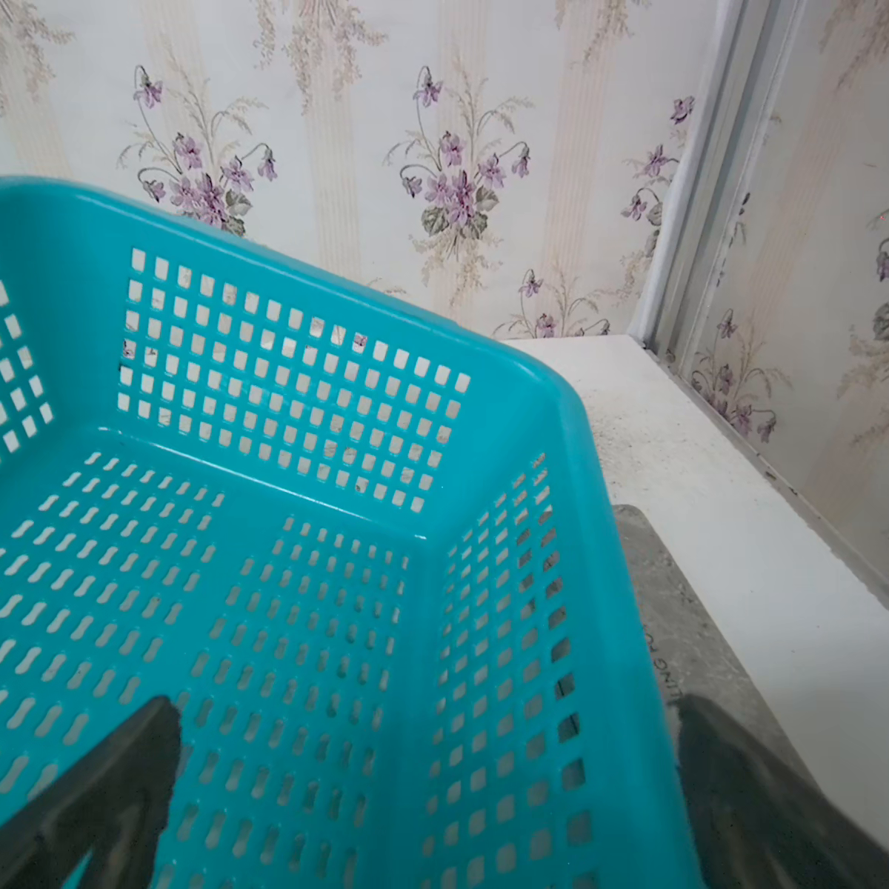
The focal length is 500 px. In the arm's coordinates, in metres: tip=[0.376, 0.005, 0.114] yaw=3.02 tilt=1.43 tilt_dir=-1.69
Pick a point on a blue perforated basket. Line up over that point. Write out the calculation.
Blue perforated basket: at (95, 464)
Spot straight below the gripper: below the image
Gap right in the image ≈ -0.168 m
Gap up in the image ≈ 0.152 m
Image right, in the arm's axes = (cos(yaw), sin(yaw)) = (cos(3.02), sin(3.02)) = (-0.993, 0.121)
Image up, in the arm's axes = (-sin(yaw), cos(yaw)) = (-0.121, -0.993)
Move = gap right × image right + gap up × image up = -0.168 × (-0.993, 0.121) + 0.152 × (-0.121, -0.993) = (0.148, -0.171) m
Goal = tip + move = (0.376, 0.005) + (0.148, -0.171) = (0.524, -0.166) m
Distance to move = √(0.148² + (-0.171)²) = 0.226 m
Lined up already (within 0.02 m)? 0.226 ≥ 0.02, so no
